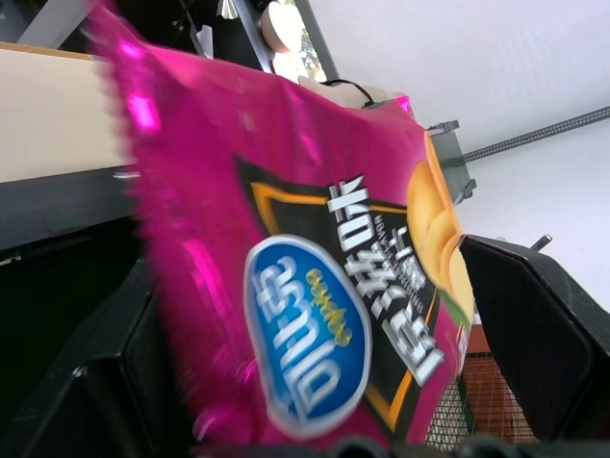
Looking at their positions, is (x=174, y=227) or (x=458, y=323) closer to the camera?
(x=174, y=227)

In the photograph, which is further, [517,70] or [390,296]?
[517,70]

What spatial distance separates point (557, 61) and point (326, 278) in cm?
92.0

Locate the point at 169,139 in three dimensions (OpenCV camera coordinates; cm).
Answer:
(-2.6, -1.7, 7.2)

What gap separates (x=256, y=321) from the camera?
0.07 meters

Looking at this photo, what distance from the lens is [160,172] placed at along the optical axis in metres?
0.07

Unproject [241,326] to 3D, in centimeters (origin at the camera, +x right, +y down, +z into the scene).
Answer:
(-1.2, 1.8, 7.1)

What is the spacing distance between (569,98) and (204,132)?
3.131 feet

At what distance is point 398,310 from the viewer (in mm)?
114

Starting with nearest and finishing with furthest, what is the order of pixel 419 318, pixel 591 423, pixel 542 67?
pixel 591 423 < pixel 419 318 < pixel 542 67

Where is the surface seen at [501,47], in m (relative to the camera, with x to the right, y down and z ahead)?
(0.405, -0.375, 0.772)

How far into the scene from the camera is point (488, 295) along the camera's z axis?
93mm

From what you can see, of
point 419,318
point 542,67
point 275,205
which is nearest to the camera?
point 275,205

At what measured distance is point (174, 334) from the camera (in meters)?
0.07

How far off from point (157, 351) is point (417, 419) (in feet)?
0.24

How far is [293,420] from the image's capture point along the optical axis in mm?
75

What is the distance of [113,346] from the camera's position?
63 millimetres

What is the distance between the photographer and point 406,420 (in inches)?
3.95

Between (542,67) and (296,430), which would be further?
(542,67)

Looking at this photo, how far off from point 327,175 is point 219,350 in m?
0.06

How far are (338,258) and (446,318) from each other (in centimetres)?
6.4

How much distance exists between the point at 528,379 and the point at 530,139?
895 millimetres

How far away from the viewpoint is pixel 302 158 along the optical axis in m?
0.10
